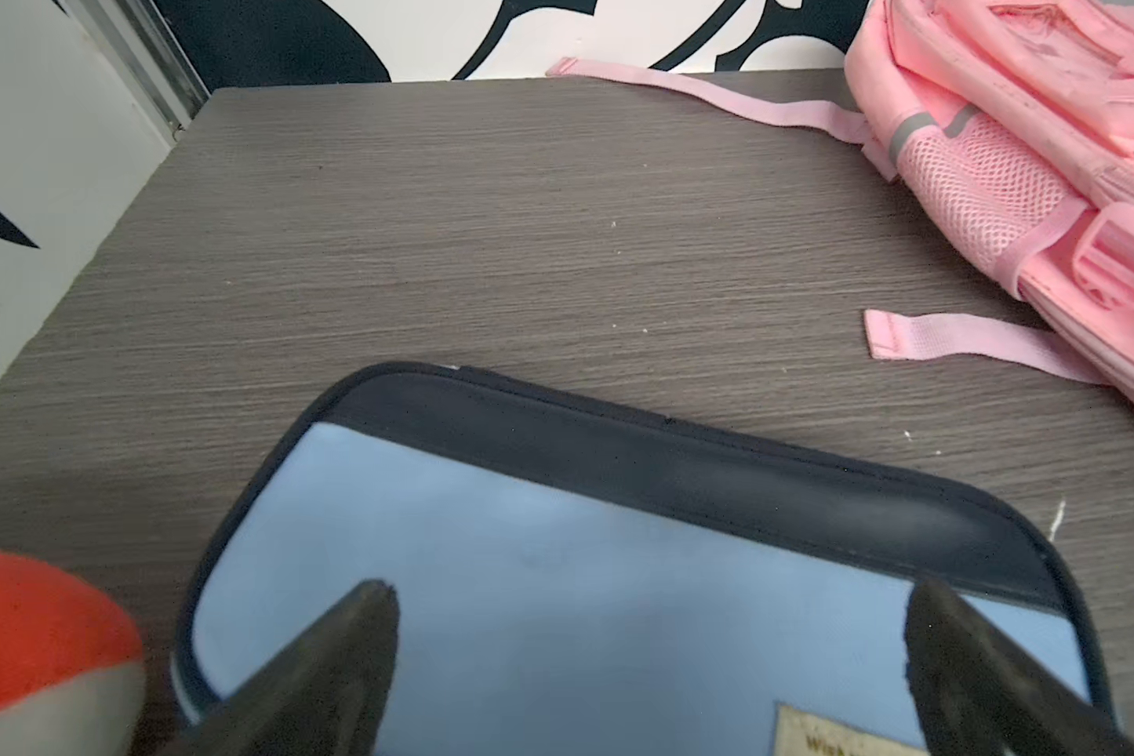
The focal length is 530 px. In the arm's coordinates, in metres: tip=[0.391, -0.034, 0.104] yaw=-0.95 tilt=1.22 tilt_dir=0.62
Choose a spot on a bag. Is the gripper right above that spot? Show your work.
Bag: pixel (1108, 170)
Where the gripper would land: (637, 680)
Offset right in the picture ≈ 0.197 m
Offset up in the picture ≈ 0.160 m
Picture right, in the arm's axes = (cos(yaw), sin(yaw)) = (cos(-0.95), sin(-0.95)) = (0.582, -0.813)
Picture up, in the arm's axes = (-sin(yaw), cos(yaw)) = (0.813, 0.582)
Move = offset right × picture right + offset up × picture up = 0.197 × (0.582, -0.813) + 0.160 × (0.813, 0.582) = (0.245, -0.067) m
New position = tip + move = (0.391, -0.034) + (0.245, -0.067) = (0.636, -0.101) m
Distance to move = √(0.245² + (-0.067)²) = 0.254 m
Lined up (within 0.02 m)? 0.254 ≥ 0.02, so no
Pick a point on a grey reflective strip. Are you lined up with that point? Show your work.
Grey reflective strip: pixel (915, 121)
Where the gripper would land: (637, 680)
Offset right in the picture ≈ 0.142 m
Offset up in the picture ≈ 0.221 m
Picture right, in the arm's axes = (cos(yaw), sin(yaw)) = (cos(-0.95), sin(-0.95)) = (0.582, -0.813)
Picture up, in the arm's axes = (-sin(yaw), cos(yaw)) = (0.813, 0.582)
Move = offset right × picture right + offset up × picture up = 0.142 × (0.582, -0.813) + 0.221 × (0.813, 0.582) = (0.262, 0.013) m
New position = tip + move = (0.391, -0.034) + (0.262, 0.013) = (0.653, -0.021) m
Distance to move = √(0.262² + 0.013²) = 0.262 m
Lined up (within 0.02 m)? 0.262 ≥ 0.02, so no
